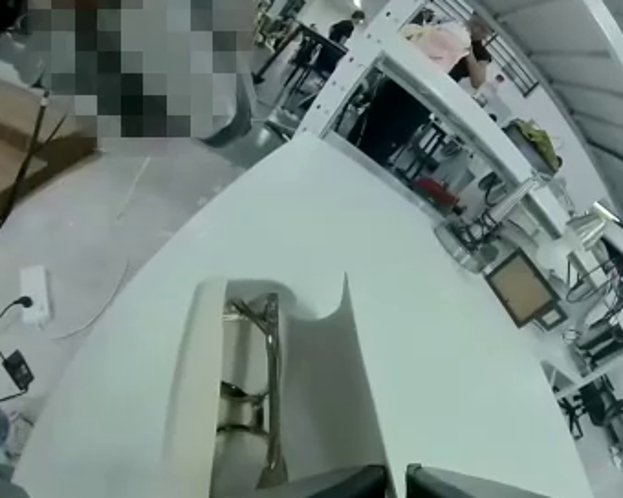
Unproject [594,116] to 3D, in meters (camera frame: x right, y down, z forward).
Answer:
(1.010, -0.618, 0.719)

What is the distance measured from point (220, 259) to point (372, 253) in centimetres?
19.8

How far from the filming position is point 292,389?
0.456ft

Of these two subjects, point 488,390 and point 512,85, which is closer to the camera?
point 488,390

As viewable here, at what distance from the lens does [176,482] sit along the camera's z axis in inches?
3.67

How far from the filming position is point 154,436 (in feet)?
0.360

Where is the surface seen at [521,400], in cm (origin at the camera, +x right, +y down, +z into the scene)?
(28.5, 20.1, 26.7)

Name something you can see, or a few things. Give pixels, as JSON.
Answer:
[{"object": "glasses case", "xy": [198, 390]}]

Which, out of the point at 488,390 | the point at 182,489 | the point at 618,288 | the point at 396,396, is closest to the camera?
the point at 182,489

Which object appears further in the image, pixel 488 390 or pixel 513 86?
pixel 513 86

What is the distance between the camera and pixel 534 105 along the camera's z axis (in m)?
3.983

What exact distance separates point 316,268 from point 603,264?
108.6cm

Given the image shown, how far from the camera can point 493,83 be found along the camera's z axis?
0.847m

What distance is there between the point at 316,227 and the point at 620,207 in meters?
1.739

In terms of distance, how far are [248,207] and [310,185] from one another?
0.142 metres

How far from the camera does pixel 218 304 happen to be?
0.551 feet

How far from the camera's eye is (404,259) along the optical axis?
39.4cm

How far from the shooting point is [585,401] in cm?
143.7
